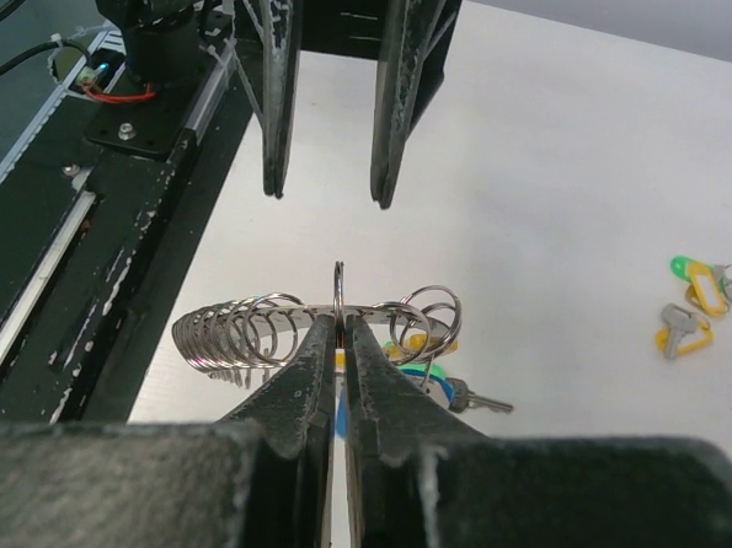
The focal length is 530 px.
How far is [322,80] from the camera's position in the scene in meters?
0.507

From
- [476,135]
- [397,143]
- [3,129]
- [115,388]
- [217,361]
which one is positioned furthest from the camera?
[476,135]

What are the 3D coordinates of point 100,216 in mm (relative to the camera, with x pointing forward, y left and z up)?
(391, 201, 43)

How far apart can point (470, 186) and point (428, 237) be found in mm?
72

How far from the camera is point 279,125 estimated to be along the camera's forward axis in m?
0.132

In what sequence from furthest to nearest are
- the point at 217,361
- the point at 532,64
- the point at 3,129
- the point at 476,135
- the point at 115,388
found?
the point at 532,64 > the point at 476,135 > the point at 3,129 > the point at 115,388 > the point at 217,361

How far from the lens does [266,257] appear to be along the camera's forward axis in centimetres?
39.7

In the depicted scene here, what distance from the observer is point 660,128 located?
546mm

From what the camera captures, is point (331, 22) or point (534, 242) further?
point (534, 242)

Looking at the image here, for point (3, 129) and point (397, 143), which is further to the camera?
point (3, 129)

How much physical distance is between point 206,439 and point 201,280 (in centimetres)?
36.2

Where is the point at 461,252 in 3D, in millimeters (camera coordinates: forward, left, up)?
(427, -76, 17)

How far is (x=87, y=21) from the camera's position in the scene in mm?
495

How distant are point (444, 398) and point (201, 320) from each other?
0.230 m

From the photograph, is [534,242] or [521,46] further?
[521,46]

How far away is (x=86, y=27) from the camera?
491 mm

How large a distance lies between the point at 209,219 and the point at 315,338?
1.052ft

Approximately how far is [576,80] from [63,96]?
1.653 feet

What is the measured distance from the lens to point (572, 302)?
419mm

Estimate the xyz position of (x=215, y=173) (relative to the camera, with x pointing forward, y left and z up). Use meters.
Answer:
(0.445, 0.128, 0.085)

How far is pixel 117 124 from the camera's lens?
0.428 meters

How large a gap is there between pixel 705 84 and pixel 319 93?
43.8cm

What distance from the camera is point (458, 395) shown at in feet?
1.189
